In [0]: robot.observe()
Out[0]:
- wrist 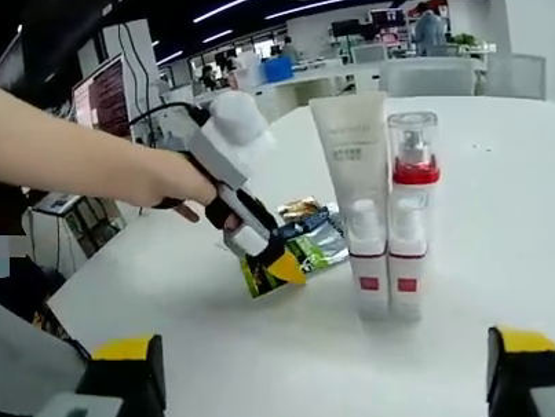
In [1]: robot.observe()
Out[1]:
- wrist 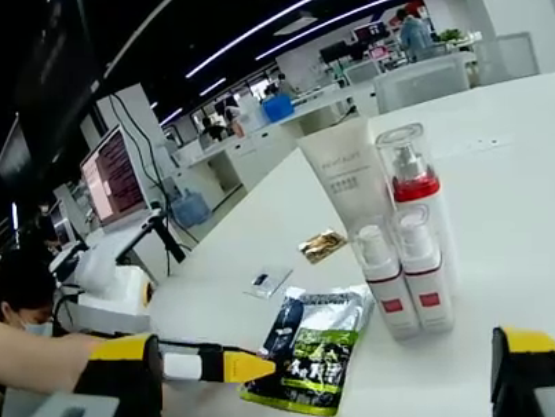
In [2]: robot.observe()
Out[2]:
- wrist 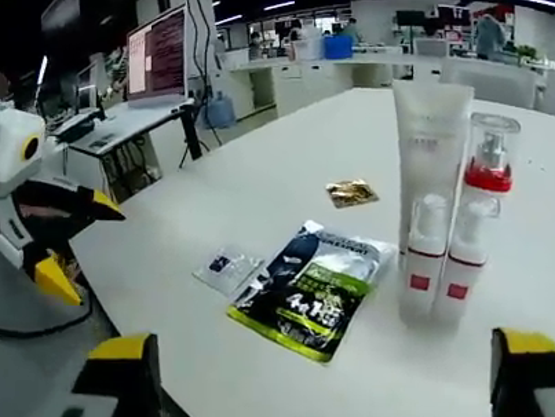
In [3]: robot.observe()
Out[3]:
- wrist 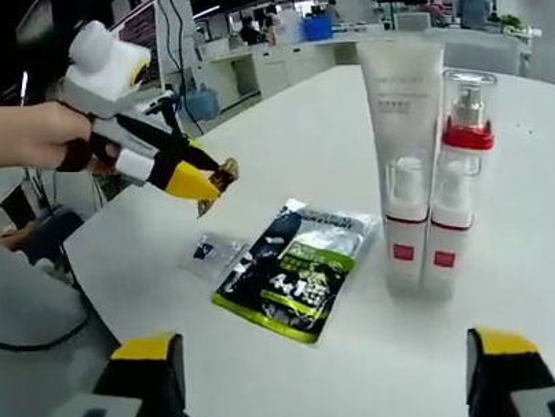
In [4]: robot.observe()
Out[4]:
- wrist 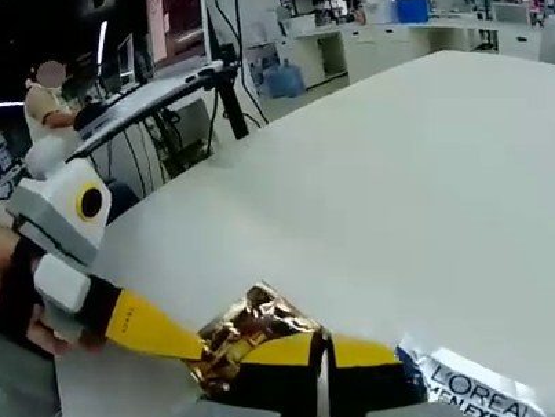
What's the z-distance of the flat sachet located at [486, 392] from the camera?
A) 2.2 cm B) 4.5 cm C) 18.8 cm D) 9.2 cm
D
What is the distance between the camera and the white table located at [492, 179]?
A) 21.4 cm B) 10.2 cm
A
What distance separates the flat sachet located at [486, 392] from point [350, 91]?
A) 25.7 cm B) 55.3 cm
B
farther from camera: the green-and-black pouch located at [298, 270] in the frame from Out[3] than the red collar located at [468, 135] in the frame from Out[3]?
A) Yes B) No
A
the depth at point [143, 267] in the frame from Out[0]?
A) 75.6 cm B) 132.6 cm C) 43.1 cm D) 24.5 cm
C
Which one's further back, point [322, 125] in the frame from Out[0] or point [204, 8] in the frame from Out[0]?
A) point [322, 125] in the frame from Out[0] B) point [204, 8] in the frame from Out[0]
B
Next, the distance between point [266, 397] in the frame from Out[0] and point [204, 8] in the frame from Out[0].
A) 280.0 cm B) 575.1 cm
B
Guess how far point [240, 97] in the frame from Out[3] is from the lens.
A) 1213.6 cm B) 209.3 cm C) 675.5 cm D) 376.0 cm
D
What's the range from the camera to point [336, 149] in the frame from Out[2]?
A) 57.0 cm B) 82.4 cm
A
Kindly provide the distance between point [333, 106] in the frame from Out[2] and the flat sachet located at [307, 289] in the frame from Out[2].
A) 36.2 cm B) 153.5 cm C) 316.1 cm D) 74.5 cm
D
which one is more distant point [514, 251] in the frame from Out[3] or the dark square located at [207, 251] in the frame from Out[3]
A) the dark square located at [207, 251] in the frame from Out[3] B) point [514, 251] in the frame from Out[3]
A
